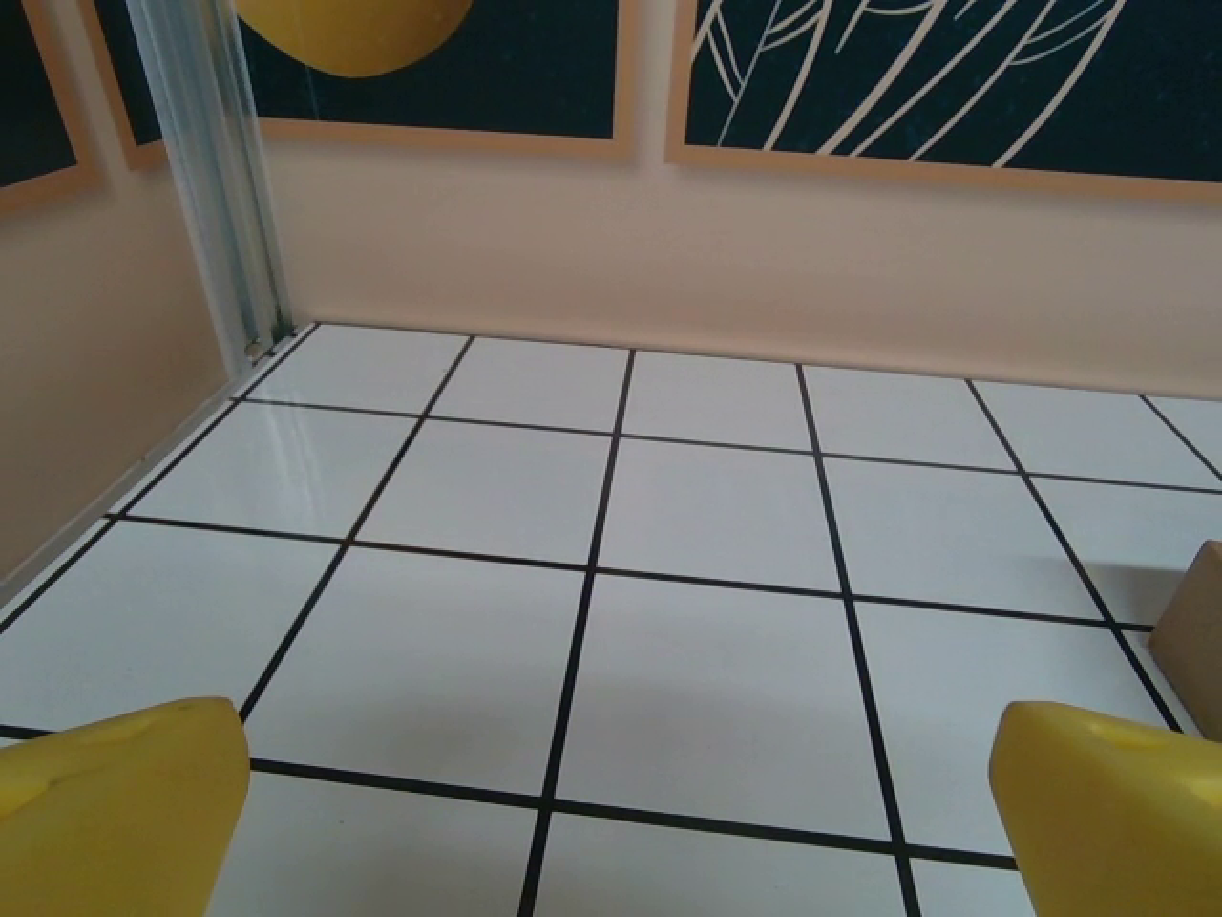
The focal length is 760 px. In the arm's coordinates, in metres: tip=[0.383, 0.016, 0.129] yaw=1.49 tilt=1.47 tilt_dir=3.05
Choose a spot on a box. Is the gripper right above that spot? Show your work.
Box: pixel (1200, 608)
Where the gripper would land: below the image
Offset right in the image ≈ 0.203 m
Offset up in the image ≈ 0.128 m
Image right, in the arm's axes = (cos(yaw), sin(yaw)) = (cos(1.49), sin(1.49)) = (0.081, 0.997)
Image up, in the arm's axes = (-sin(yaw), cos(yaw)) = (-0.997, 0.081)
Move = offset right · image right + offset up · image up = 0.203 · (0.081, 0.997) + 0.128 · (-0.997, 0.081) = (-0.111, 0.213) m
Goal = tip + move = (0.383, 0.016) + (-0.111, 0.213) = (0.272, 0.229) m
Length of the move = √((-0.111)² + 0.213²) = 0.240 m
Lined up (within 0.02 m)? 0.240 ≥ 0.02, so no
